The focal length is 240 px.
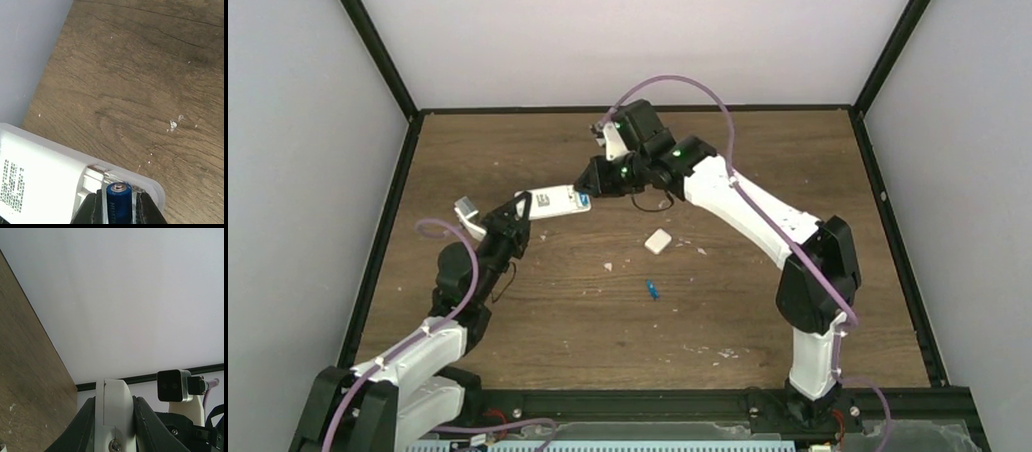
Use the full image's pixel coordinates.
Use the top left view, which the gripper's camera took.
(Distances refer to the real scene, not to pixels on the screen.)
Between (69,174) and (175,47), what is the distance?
0.284 meters

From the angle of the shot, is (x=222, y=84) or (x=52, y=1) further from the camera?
(x=52, y=1)

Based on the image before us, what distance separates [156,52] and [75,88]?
17.9cm

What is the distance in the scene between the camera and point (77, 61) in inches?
18.74

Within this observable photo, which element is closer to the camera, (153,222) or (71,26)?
(153,222)

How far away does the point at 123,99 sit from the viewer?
1.261 ft

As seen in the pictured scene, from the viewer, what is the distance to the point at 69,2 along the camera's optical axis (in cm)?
57.4

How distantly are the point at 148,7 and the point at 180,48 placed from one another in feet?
0.334

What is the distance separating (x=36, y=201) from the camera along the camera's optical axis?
0.397ft

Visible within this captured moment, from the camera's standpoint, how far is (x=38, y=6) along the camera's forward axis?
539 millimetres

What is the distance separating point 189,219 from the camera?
0.924ft

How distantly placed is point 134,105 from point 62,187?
10.50 inches

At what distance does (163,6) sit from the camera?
0.369m

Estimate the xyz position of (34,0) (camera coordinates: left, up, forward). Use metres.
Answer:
(0.168, 0.241, 0.528)

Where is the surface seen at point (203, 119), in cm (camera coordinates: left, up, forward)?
(-11.6, -1.0, 29.5)

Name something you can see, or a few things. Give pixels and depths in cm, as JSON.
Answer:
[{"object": "white remote control", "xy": [36, 182], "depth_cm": 12.2}]

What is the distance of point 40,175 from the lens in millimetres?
120

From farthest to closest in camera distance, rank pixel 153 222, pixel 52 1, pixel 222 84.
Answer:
pixel 52 1 → pixel 222 84 → pixel 153 222
